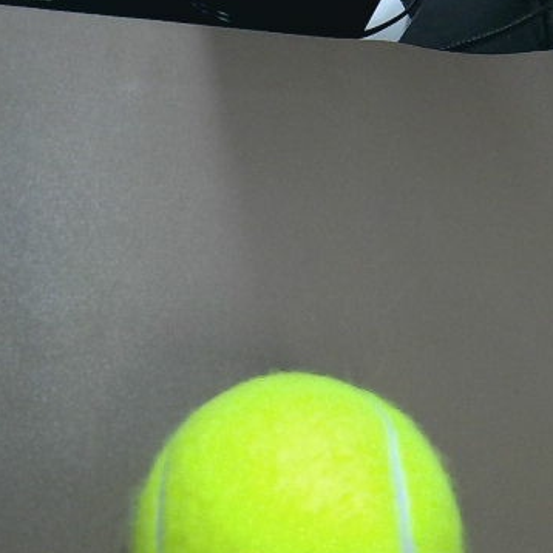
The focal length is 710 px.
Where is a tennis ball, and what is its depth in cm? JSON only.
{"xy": [297, 502], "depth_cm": 13.0}
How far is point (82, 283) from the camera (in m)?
0.209
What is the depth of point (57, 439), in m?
0.185
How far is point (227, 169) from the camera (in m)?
0.247
